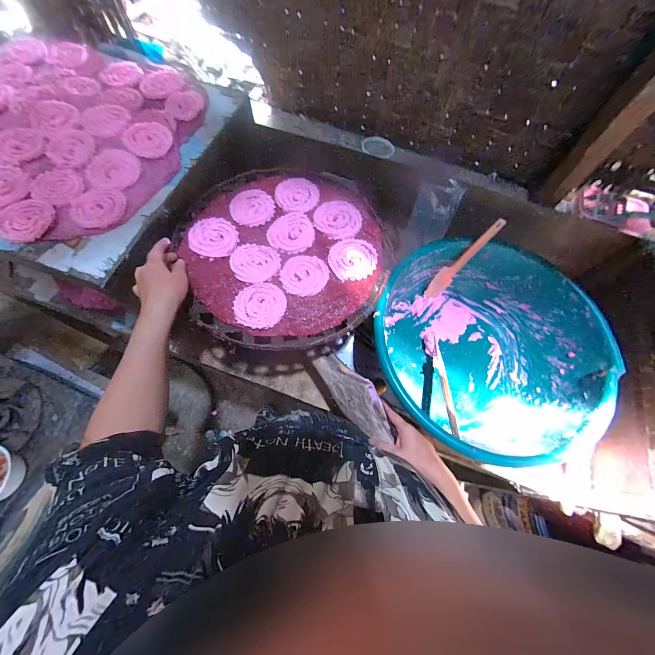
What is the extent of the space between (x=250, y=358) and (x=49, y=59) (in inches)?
31.03

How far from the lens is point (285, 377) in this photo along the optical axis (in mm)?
630

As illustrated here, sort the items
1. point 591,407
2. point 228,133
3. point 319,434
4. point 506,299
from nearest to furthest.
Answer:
point 319,434 < point 591,407 < point 228,133 < point 506,299

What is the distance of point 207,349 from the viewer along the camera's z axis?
25.48 inches

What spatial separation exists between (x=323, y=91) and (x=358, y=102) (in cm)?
9.2

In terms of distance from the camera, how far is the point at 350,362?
64.8 centimetres

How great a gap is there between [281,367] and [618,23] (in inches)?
31.85

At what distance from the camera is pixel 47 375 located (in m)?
0.775

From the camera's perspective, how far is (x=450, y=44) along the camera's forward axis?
0.563m

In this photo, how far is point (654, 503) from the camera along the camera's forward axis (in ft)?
1.416

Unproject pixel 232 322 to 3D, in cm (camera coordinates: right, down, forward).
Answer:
(-14.8, -0.8, 44.4)

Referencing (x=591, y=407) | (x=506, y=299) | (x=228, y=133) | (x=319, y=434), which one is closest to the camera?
(x=319, y=434)

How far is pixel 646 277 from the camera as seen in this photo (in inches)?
24.07

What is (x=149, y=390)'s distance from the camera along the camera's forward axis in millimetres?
347

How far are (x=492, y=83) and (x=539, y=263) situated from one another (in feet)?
1.262

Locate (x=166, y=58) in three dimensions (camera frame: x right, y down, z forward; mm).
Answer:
(-487, -816, 862)

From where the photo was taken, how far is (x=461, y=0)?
505 mm

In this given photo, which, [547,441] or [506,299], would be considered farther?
[506,299]

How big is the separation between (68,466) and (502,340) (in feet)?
2.615

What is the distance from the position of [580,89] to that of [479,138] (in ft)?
0.636

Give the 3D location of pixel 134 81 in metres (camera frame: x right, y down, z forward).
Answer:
(-0.417, -0.532, 0.613)

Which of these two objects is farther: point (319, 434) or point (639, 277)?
point (639, 277)

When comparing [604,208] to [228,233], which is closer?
[228,233]
